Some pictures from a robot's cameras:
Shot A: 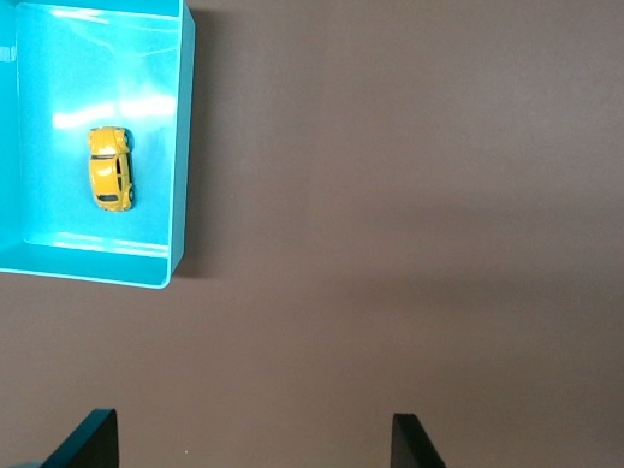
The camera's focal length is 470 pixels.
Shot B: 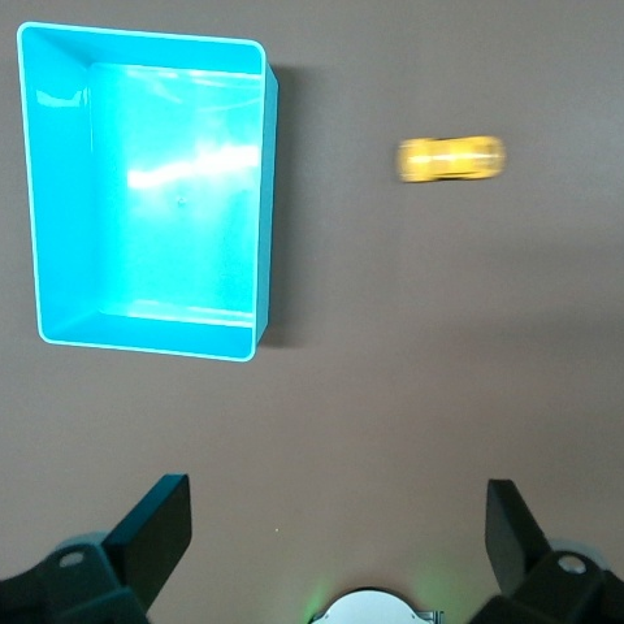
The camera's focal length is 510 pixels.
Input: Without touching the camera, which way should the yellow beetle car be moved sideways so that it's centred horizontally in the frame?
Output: left
